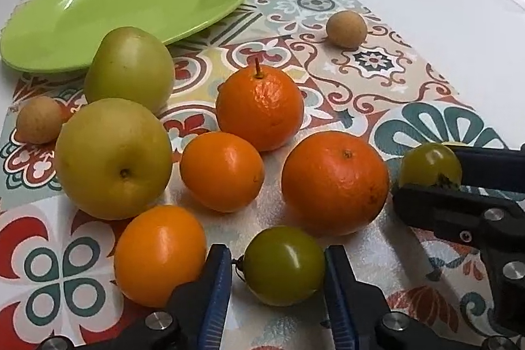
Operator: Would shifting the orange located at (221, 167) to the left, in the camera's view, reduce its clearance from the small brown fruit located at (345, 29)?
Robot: no
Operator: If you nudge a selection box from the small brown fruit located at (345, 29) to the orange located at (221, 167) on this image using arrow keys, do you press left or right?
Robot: left
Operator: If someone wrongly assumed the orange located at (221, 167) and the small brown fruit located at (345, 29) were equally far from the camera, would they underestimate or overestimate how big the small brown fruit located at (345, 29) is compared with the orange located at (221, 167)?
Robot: underestimate
